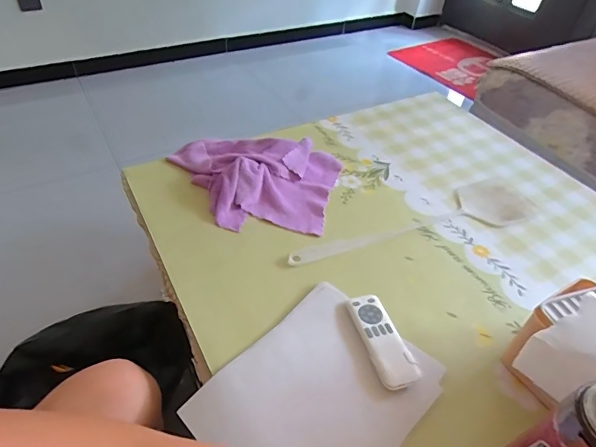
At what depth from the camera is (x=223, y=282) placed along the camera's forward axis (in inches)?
23.93

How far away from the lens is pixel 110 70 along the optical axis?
1.881m

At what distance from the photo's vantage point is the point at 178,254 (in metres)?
0.618

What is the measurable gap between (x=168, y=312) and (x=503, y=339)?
0.613 m

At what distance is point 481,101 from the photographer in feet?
4.626

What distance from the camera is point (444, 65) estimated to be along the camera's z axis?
100.25 inches

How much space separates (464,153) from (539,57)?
95.1cm

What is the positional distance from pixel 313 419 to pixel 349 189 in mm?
423

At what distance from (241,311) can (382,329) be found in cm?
19.2

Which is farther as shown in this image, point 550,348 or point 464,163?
point 464,163

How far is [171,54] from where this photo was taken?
207.5 centimetres

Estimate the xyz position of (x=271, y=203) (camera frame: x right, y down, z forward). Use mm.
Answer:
(-45, -34, 711)

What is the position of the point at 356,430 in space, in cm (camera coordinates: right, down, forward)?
(6.1, 21.8, 44.9)

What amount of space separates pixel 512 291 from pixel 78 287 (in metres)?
1.754

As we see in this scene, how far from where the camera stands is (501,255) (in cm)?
68.1

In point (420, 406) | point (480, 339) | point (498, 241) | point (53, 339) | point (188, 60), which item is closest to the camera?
point (420, 406)

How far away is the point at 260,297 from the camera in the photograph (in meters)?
0.603

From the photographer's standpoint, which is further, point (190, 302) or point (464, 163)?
point (464, 163)

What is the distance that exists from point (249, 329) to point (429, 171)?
1.553 ft

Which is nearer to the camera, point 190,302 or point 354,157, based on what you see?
point 190,302

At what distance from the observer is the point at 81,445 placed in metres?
0.261

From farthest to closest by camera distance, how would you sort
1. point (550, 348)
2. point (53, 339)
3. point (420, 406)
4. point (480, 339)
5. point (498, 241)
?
point (53, 339) → point (498, 241) → point (480, 339) → point (420, 406) → point (550, 348)

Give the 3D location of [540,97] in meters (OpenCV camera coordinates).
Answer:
(0.725, -0.378, 1.316)
